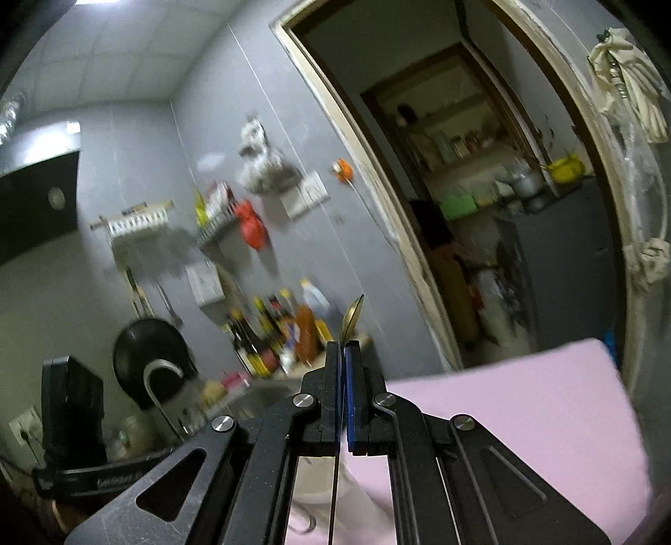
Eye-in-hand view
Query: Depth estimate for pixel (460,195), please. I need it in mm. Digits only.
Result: 1588
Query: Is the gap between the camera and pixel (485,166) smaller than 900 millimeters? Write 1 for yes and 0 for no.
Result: 0
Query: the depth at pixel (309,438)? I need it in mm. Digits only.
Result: 67
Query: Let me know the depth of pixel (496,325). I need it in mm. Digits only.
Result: 1437
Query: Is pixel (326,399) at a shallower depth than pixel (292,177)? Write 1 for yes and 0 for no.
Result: 1
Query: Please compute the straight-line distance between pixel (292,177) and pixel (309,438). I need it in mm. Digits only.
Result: 808
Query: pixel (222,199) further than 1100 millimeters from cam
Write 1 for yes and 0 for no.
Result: 0
